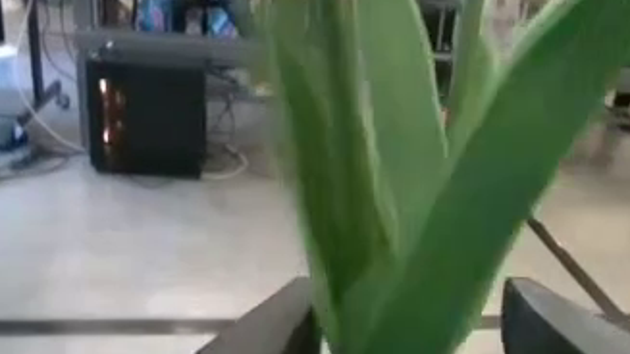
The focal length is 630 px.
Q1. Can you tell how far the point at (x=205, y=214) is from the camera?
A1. Depth: 2.53 meters.

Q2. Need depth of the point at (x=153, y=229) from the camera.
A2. Approximately 2.38 meters.

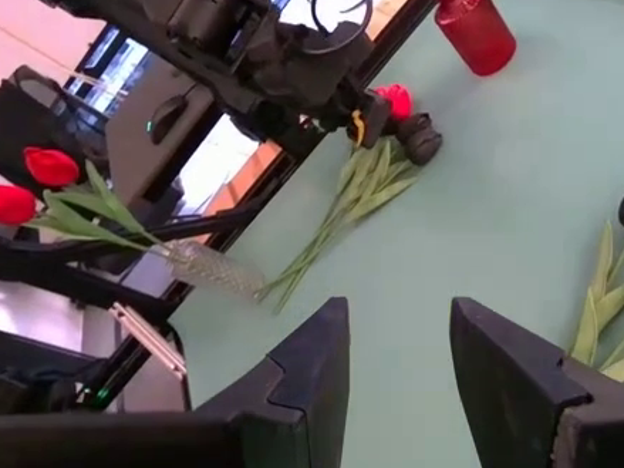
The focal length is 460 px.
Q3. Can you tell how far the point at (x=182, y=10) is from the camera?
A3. Depth: 0.43 meters.

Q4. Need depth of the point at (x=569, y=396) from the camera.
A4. Approximately 0.06 meters.

